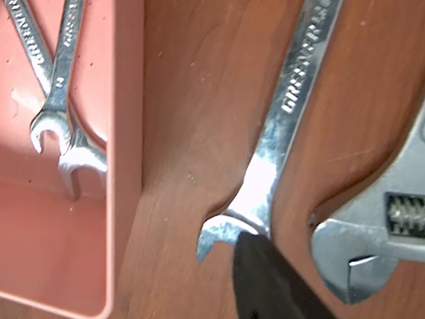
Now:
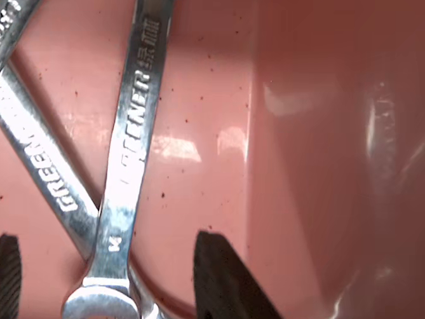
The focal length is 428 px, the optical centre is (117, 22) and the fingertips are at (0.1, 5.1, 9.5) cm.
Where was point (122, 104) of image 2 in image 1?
[66, 3]
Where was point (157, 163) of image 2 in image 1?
[86, 43]
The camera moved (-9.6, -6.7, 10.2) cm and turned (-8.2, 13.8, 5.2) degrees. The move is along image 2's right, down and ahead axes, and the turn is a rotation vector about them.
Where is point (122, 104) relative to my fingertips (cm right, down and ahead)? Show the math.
Match in image 1: (66, 3)
Lens distortion: small
Without the rotation = (66, 3) rotated by (8.2, -13.8, -5.2) degrees = (-50, -52)
Shift in x = -50 - 122 = -172 px
Pixels from centre = -50 - 117 = -167 px
Depth = (focal length * move right - pixels from centre * move ahead) / shift = (428 * (-9.6) - (-167) * 10.2) / (-172) = (-4108.8 - (-1703.4)) / (-172) = -2405.4 / (-172) = 14.0 cm
Right of the camera ~ 0.2 cm
Down from the camera ~ 2.5 cm
Offset = (right, down, depth) - fingertips = (0.2, 2.5, 14.0) - (0.1, 5.1, 9.5) = (0.1, -2.6, 4.5) cm
Between the fingers? no
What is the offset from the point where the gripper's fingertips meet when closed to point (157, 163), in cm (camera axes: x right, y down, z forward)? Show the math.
Match in image 1: (86, 43)
Lens distortion: small
Without the rotation = (86, 43) rotated by (8.2, -13.8, -5.2) degrees = (-23, -11)
Shift in x = -23 - 157 = -180 px
Pixels from centre = -23 - 117 = -140 px
Depth = (focal length * move right - pixels from centre * move ahead) / shift = (428 * (-9.6) - (-140) * 10.2) / (-180) = (-4108.8 - (-1428)) / (-180) = -2680.8 / (-180) = 14.9 cm
Right of the camera ~ 1.4 cm
Down from the camera ~ 4.6 cm
Offset = (right, down, depth) - fingertips = (1.4, 4.6, 14.9) - (0.1, 5.1, 9.5) = (1.3, -0.5, 5.4) cm
Between the fingers? no
